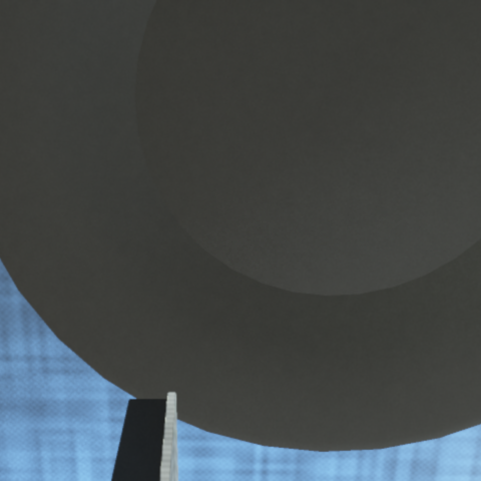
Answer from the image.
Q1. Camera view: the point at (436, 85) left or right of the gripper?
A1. right

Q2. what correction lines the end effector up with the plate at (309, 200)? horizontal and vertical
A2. 2 millimetres left; 5 millimetres up

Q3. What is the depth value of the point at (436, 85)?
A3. 182 millimetres

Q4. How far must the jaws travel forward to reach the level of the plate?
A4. 101 millimetres

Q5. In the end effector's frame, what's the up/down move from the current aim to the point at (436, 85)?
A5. 37 millimetres up

